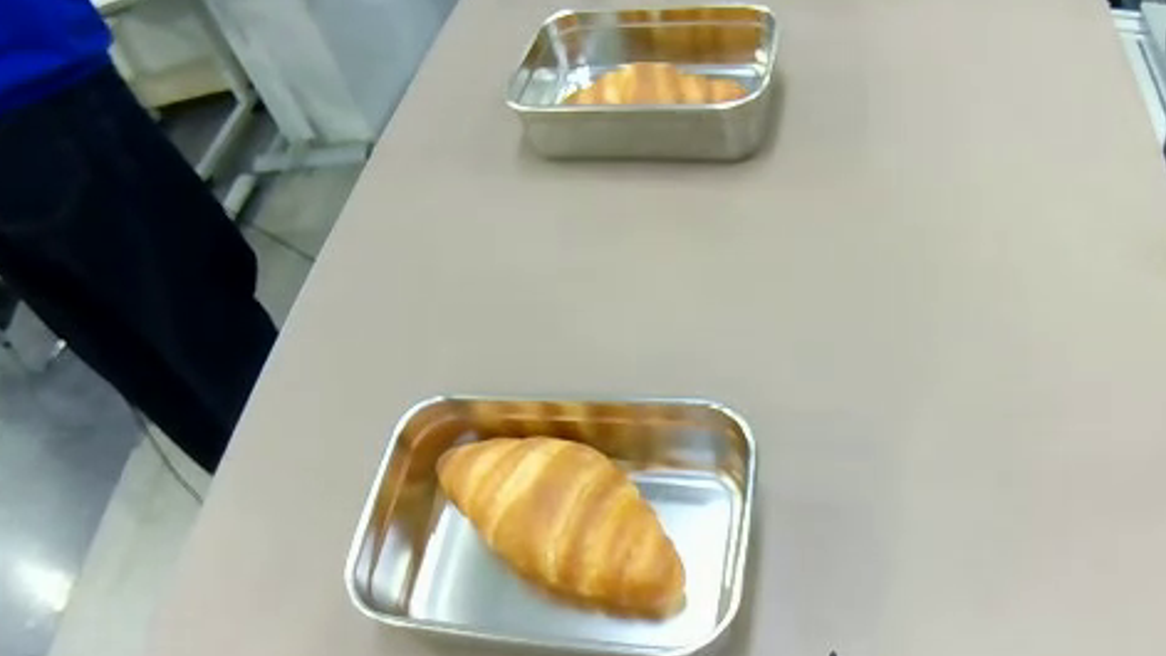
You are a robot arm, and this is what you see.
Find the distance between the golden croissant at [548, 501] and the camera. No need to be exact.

Close to 42 cm.

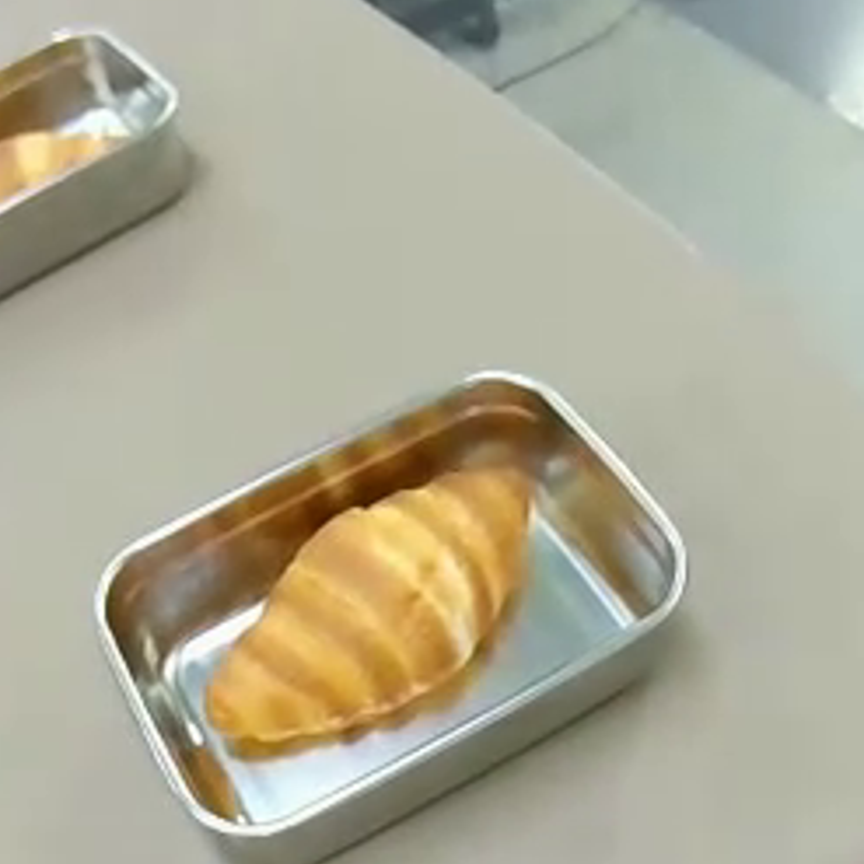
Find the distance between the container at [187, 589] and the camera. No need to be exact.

Close to 46 cm.

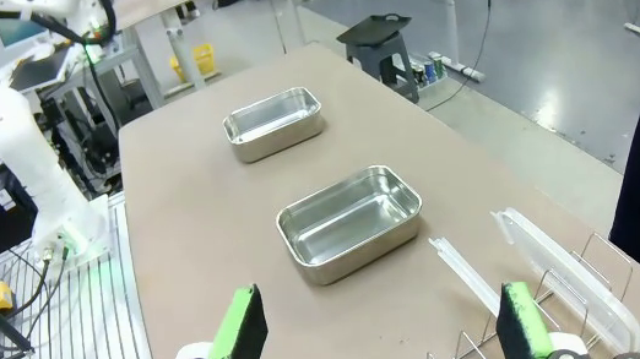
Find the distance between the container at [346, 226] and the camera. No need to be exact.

Close to 65 cm.

